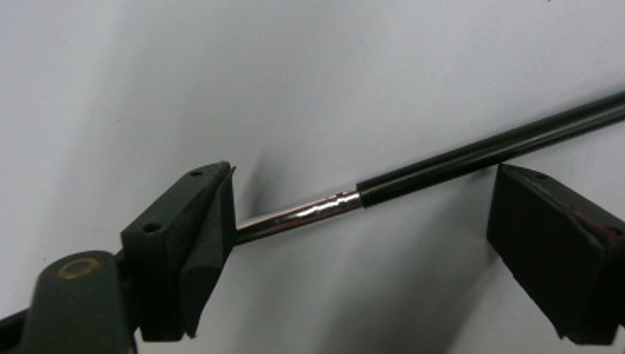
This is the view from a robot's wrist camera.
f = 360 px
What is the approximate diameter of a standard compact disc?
12 centimetres

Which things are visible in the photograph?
The photograph shows two dark gripper fingers and a thin black rod with a shiny section, against a pale surface.

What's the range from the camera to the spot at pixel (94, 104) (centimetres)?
11.3 centimeters

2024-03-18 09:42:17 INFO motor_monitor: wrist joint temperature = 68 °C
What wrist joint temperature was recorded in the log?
68 °C

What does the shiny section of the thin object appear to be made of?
It appears to be made of polished metal.

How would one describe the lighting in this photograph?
Dim and somewhat uneven

